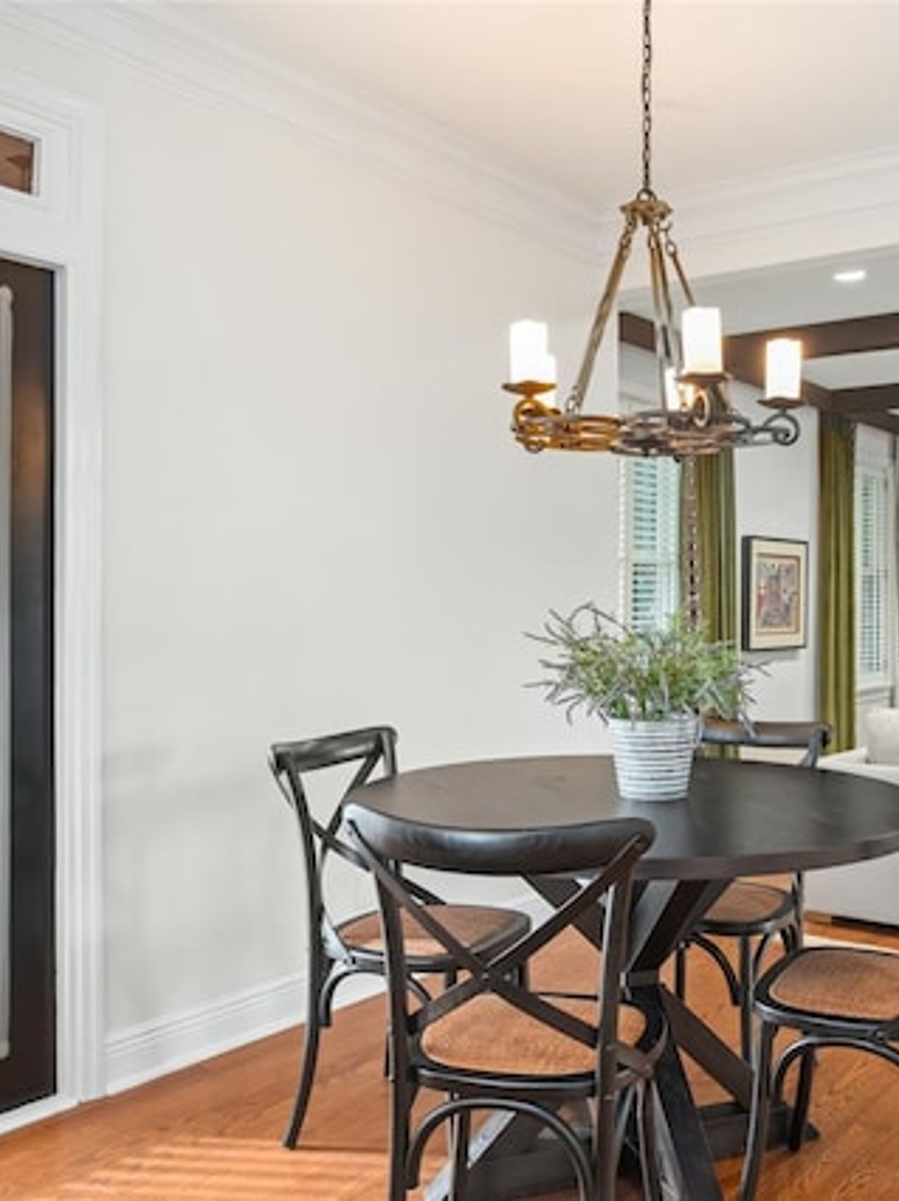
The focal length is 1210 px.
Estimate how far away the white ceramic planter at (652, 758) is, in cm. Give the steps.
Edges: (610, 743), (698, 743)
True span ≈ 19.9 cm
Apparent span = 698 - 610 = 88 px
Depth = focal length × true span / apparent span = 1210 × 19.9 / 88 = 273.6 cm
